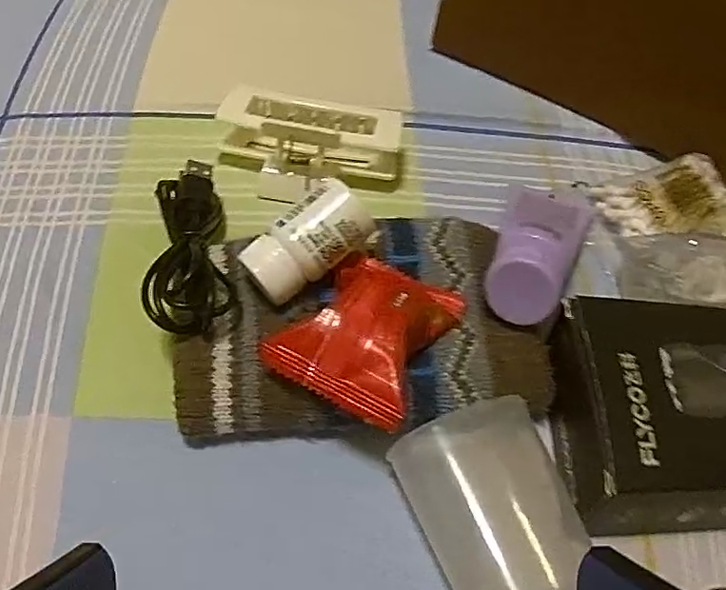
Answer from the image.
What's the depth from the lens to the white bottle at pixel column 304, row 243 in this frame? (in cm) 25.3
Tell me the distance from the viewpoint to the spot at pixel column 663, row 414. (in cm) 22.7
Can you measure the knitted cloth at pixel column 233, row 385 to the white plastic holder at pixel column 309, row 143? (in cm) 12.1
